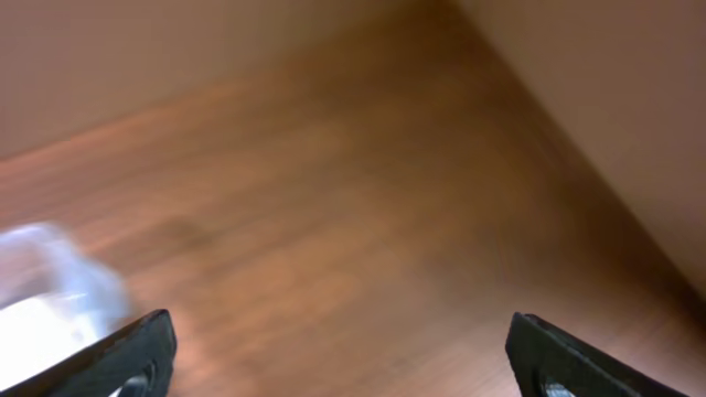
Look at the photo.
Depth of the spot at pixel (545,28) from the viewer? Use cm.
Answer: 56.7 centimeters
Tell me whether the spot at pixel (143,233) is closer to the camera than the spot at pixel (463,170). Answer yes or no.
Answer: yes
What distance separates the spot at pixel (543,226) from the camera? Use cm.
Answer: 53.1 centimeters
Let me know the depth of the spot at pixel (35,255). Use cm.
Answer: 41.1 centimeters
Camera-to-spot at pixel (388,192) range? Use cm.
Answer: 52.8 centimeters
Is the spot at pixel (504,109) less than 40 centimeters from the camera? Answer yes or no.
Answer: no
Between the spot at pixel (388,192) and the spot at pixel (504,109), how far is it? Use cm.
Answer: 26.5 centimeters
